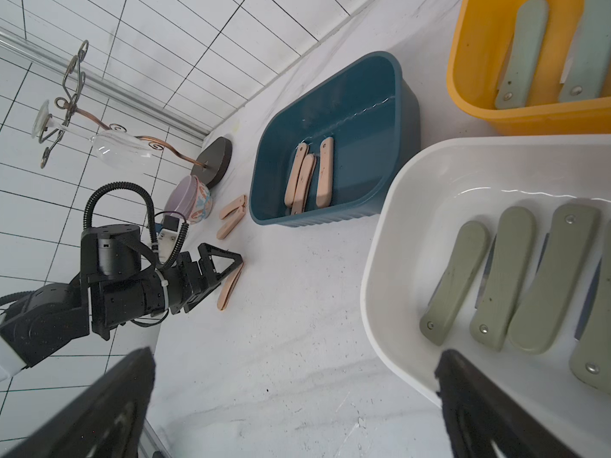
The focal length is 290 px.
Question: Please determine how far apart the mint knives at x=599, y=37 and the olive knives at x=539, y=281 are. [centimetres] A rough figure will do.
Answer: Around 17cm.

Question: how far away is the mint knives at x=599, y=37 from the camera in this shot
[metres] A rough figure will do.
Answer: Around 0.21m.

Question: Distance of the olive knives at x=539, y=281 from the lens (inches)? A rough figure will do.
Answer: Around 8in.

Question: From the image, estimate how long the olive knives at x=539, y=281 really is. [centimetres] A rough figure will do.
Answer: Around 10cm.

